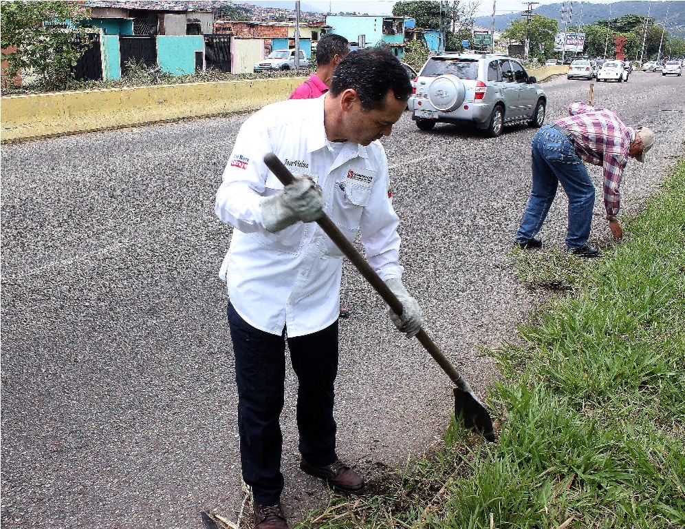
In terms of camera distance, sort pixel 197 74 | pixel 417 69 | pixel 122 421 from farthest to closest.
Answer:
pixel 417 69 > pixel 197 74 > pixel 122 421

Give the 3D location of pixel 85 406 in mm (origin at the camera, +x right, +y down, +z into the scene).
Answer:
(-1353, 748, 3553)

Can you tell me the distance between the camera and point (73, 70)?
14375mm

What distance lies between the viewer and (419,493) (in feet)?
9.70

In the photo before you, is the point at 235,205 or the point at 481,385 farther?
the point at 481,385

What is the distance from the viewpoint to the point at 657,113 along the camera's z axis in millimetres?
17625

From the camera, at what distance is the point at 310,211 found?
2076mm

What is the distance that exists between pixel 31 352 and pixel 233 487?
181 centimetres

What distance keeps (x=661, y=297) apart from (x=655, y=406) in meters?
1.37

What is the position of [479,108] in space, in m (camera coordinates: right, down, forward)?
(2.48, -2.83, 12.27)

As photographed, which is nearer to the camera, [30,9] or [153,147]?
[153,147]

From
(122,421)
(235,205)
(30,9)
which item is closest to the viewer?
(235,205)

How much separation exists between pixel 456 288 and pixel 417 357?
1283mm

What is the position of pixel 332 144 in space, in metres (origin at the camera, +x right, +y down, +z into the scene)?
(-0.04, -0.42, 2.38)

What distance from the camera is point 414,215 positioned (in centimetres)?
724

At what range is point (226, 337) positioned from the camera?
4371mm

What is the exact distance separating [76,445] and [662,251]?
4559 mm

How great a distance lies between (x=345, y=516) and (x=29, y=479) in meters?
1.44

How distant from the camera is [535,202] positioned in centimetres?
606

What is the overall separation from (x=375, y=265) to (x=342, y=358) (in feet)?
5.10

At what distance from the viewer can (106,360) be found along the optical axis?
401 cm

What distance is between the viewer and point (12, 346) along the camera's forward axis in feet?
13.5
